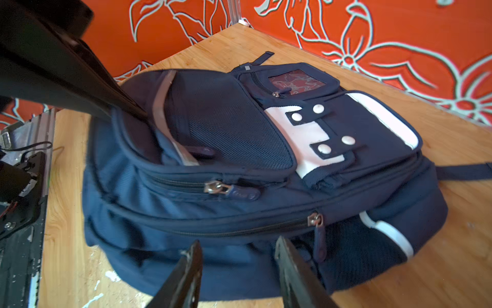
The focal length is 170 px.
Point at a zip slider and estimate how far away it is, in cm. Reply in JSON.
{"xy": [315, 218], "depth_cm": 15.5}
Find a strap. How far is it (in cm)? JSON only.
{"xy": [269, 54], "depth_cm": 53.3}
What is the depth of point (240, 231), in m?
0.139
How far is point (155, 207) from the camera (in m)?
0.122
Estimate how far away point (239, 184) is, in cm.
13.7
